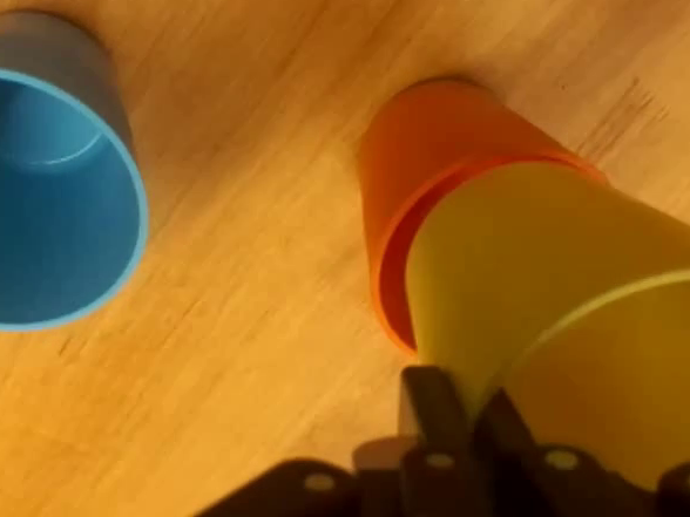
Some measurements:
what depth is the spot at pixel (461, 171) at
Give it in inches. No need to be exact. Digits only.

9

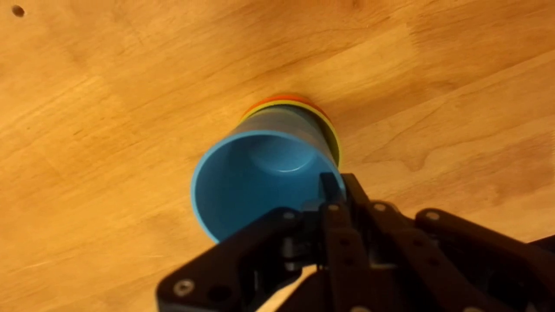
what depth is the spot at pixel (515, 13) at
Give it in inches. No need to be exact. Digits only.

11

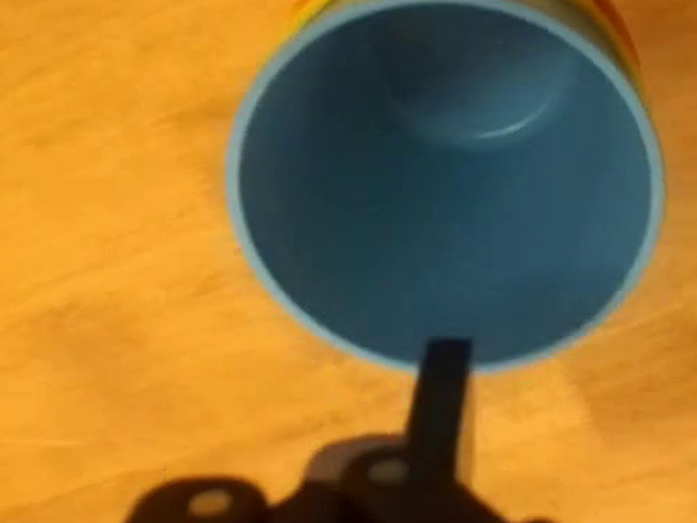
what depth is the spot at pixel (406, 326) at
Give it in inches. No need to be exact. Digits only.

9

